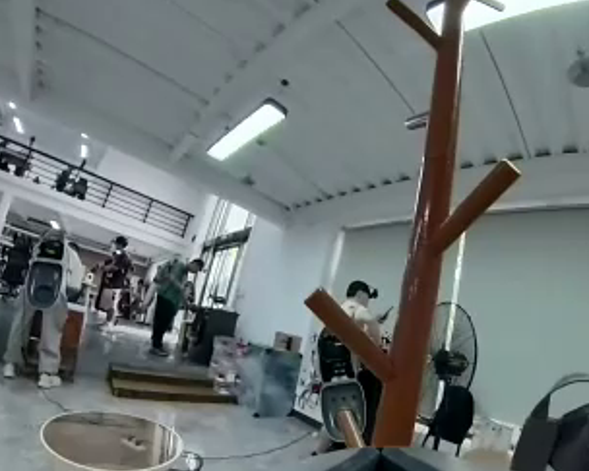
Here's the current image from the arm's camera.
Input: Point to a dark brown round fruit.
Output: no dark brown round fruit in view
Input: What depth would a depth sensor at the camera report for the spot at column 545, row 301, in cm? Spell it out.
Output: one hundred seventy-five centimetres
